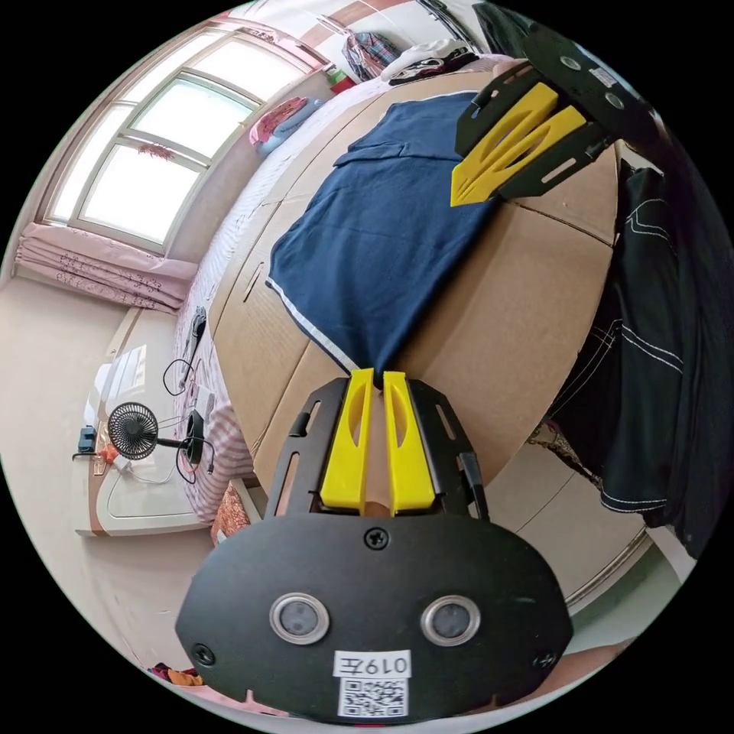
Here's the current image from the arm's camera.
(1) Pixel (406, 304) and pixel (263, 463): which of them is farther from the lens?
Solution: pixel (263, 463)
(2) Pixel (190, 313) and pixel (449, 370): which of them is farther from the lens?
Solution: pixel (190, 313)
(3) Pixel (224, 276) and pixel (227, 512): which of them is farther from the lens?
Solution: pixel (224, 276)
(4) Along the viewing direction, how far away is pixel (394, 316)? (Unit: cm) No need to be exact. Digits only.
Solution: 34
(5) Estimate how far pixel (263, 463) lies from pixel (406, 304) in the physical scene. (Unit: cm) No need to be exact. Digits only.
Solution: 56
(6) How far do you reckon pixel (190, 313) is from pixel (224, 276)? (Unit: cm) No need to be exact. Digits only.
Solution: 140
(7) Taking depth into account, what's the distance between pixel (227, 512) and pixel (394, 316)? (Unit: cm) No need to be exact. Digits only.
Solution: 112
